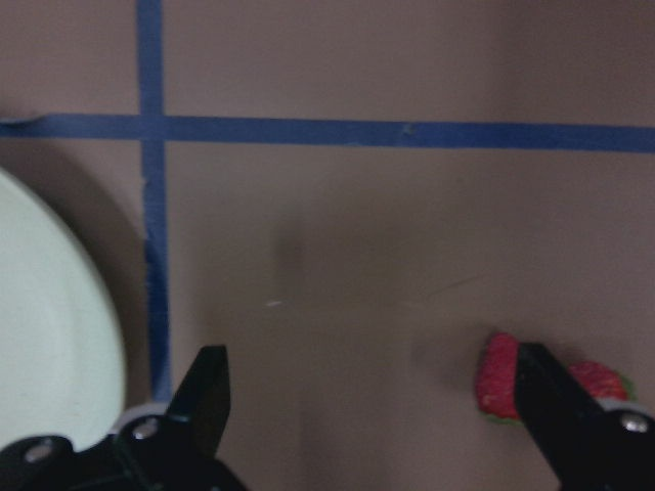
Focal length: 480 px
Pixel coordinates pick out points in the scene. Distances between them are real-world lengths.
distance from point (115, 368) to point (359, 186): 0.123 meters.
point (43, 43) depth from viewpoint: 0.178 meters.
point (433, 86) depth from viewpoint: 0.180 meters.
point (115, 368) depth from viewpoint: 0.193 meters.
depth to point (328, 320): 0.207 meters.
